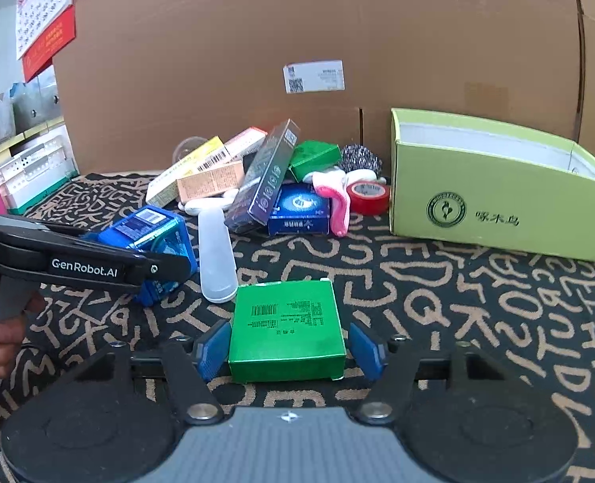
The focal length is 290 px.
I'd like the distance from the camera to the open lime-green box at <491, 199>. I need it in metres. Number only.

0.218

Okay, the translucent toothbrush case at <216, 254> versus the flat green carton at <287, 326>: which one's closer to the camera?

flat green carton

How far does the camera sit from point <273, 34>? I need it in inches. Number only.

13.5

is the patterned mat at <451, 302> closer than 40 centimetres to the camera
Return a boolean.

true

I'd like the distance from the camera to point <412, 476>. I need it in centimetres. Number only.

3.7

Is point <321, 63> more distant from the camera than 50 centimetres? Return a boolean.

false

